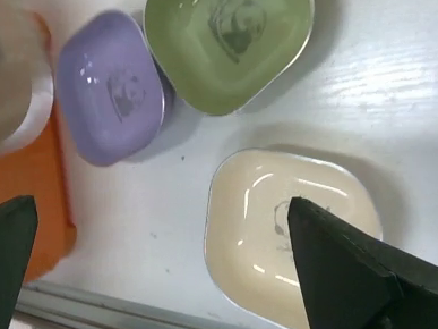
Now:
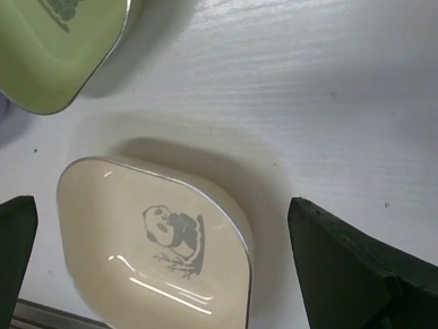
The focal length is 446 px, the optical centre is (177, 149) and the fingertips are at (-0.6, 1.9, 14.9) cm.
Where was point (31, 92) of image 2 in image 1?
[204, 100]
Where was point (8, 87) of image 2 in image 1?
[187, 95]
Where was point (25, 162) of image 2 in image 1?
[170, 168]
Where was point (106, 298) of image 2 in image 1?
[230, 283]
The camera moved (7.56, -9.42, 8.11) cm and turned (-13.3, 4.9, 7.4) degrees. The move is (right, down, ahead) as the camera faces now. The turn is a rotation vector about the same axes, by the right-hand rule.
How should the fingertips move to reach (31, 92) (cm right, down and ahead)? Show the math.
In image 1: (204, 100)
Lens distortion: small
Corrected for the turn = (204, 100) rotated by (13.3, -4.9, -7.4) degrees = (152, -10)
Disparity in x = 152 - 31 = 121 px
Pixels from centre = 152 - 177 = -25 px
Depth = (focal length * move right - pixels from centre * move ahead) / disparity = (446 * 7.56 - (-25) * 8.11) / 121 = (3371.76 - (-202.75)) / 121 = 3574.51 / 121 = 29.5 cm
Right of the camera = (x - centre x) * depth / focal length = (31 - 177) * 29.5 / 446 = -9.7 cm
Down from the camera = (y - centre y) * depth / focal length = (92 - 149) * 29.5 / 446 = -3.8 cm
From the fingertips = (right, down, depth) - fingertips = (-9.7, -3.8, 29.5) - (-0.6, 1.9, 14.9) = (-9.1, -5.7, 14.6) cm
Would the fingertips close on that exact spot? no
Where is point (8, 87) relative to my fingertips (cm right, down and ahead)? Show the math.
In image 1: (187, 95)
Lens distortion: small
Corrected for the turn = (187, 95) rotated by (13.3, -4.9, -7.4) degrees = (134, -14)
Disparity in x = 134 - 8 = 126 px
Pixels from centre = 134 - 177 = -43 px
Depth = (focal length * move right - pixels from centre * move ahead) / disparity = (446 * 7.56 - (-43) * 8.11) / 126 = (3371.76 - (-348.73)) / 126 = 3720.49 / 126 = 29.5 cm
Right of the camera = (x - centre x) * depth / focal length = (8 - 177) * 29.5 / 446 = -11.2 cm
Down from the camera = (y - centre y) * depth / focal length = (87 - 149) * 29.5 / 446 = -4.1 cm
From the fingertips = (right, down, depth) - fingertips = (-11.2, -4.1, 29.5) - (-0.6, 1.9, 14.9) = (-10.6, -6.0, 14.6) cm
Would the fingertips close on that exact spot? no
